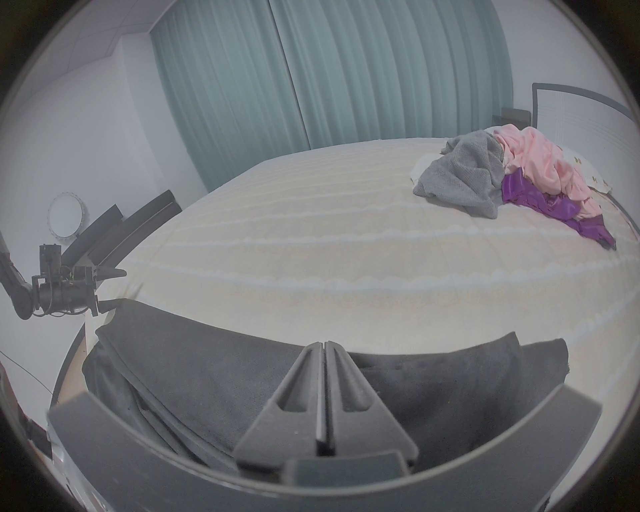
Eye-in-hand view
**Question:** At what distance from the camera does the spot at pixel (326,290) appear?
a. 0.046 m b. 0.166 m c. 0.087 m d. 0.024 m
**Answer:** b

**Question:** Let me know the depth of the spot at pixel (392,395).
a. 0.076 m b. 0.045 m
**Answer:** a

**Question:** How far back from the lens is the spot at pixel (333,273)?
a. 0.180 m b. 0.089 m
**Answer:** a

